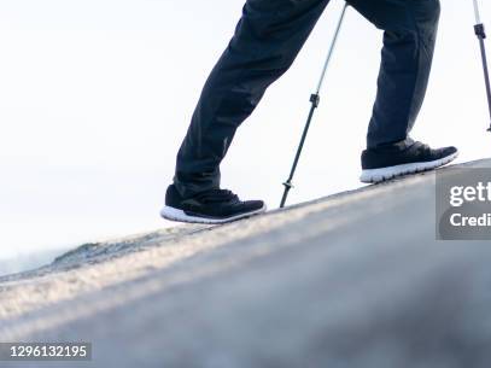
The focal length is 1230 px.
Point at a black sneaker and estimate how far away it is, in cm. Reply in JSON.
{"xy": [208, 206], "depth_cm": 319.6}
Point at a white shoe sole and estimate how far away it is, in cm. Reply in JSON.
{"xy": [203, 220], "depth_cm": 319.7}
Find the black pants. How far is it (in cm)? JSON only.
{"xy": [291, 17], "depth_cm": 314.7}
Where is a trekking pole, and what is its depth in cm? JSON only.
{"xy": [328, 58], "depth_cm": 405.5}
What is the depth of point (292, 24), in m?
3.161
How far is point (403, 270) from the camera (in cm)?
181.2
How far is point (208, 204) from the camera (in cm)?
319.7
